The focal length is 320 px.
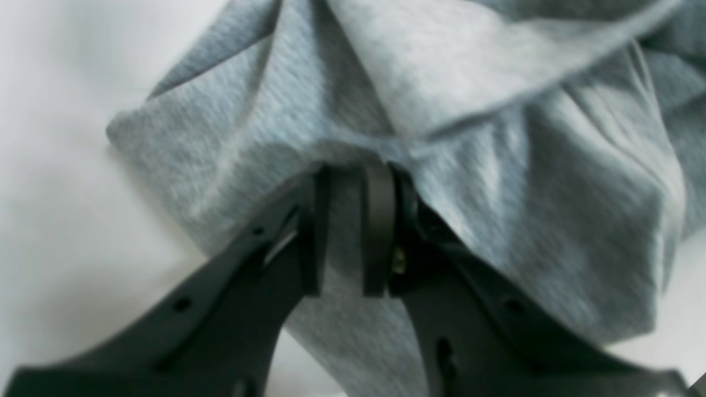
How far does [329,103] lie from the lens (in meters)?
0.12

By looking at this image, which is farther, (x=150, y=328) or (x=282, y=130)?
(x=282, y=130)

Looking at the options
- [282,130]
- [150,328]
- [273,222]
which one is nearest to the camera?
[150,328]

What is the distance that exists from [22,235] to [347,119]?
187 millimetres

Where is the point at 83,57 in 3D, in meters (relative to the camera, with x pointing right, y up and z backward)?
(-0.118, 0.062, -0.138)

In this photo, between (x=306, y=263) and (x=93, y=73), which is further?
(x=93, y=73)

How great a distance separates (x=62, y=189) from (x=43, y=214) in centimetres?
2.0

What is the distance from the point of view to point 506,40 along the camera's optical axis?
0.12 metres

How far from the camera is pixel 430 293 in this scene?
8.3 cm

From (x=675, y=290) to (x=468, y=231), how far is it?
0.13 metres

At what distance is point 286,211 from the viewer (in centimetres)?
9.1

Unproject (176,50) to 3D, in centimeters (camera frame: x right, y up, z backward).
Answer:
(-7.6, 6.3, -13.6)

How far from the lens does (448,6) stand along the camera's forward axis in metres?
0.12

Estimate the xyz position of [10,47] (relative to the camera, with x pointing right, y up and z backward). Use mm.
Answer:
(-152, 67, -138)

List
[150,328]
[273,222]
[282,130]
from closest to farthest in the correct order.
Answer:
[150,328]
[273,222]
[282,130]

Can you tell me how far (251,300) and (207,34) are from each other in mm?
108

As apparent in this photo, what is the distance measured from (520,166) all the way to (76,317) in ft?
0.80

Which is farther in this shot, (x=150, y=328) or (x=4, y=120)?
(x=4, y=120)

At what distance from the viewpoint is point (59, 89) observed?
0.14 metres

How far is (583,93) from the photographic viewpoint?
12.1cm

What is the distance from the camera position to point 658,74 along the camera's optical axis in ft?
0.41

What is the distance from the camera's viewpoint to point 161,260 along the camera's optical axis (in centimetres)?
16.4

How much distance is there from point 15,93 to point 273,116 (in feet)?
0.43
